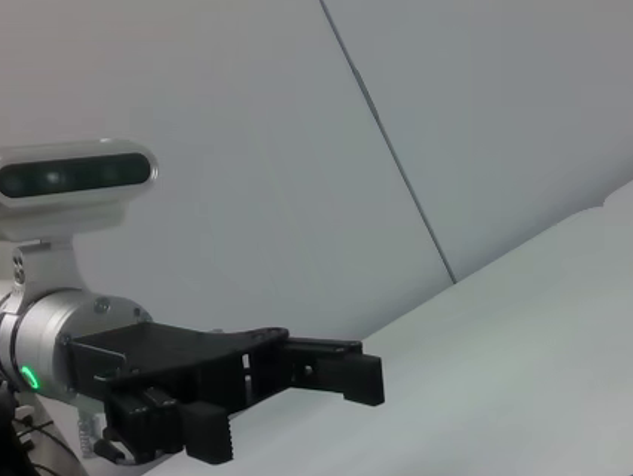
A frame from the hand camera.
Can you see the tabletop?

yes

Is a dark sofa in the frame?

no

